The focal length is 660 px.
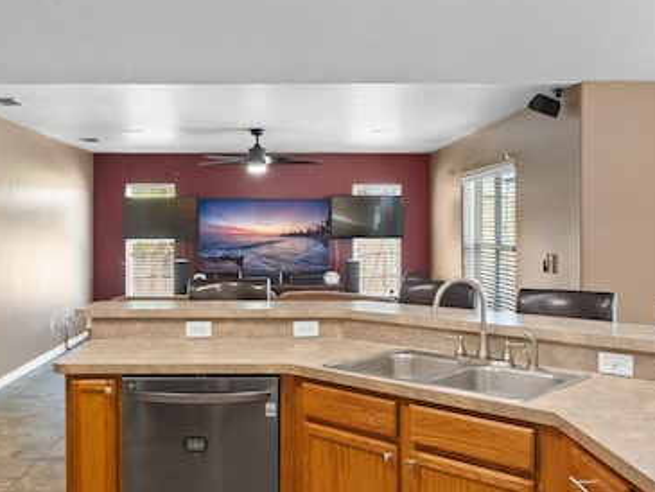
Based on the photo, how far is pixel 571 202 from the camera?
4.55 m

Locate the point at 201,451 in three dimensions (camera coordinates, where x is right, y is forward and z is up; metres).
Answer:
(-0.49, 2.55, -0.80)

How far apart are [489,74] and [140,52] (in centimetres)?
216

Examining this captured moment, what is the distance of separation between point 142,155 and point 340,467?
23.4 ft

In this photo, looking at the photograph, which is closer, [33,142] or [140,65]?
[140,65]

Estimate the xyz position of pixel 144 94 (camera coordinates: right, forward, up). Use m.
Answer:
(-1.36, 4.78, 1.12)

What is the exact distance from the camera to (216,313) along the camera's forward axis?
10.2 feet

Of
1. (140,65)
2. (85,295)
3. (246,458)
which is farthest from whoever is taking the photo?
(85,295)

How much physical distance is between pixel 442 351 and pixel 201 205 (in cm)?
636

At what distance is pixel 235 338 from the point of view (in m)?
3.12

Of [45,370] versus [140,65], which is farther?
[45,370]

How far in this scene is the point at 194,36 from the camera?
146 inches

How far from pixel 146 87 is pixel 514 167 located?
3.13 meters

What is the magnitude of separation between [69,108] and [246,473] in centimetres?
399

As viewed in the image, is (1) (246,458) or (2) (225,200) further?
(2) (225,200)

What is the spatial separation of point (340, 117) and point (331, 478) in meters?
4.08

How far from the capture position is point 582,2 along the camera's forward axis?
3470mm

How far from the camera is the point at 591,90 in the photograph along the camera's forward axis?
4328 millimetres

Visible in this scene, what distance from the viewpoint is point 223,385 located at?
100 inches

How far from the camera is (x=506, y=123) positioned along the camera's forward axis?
5.84 meters

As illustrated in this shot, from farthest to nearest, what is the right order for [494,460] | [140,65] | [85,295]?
[85,295], [140,65], [494,460]

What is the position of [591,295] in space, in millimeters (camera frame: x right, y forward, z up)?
(1260, 3232, -235)

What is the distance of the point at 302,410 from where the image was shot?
256 cm
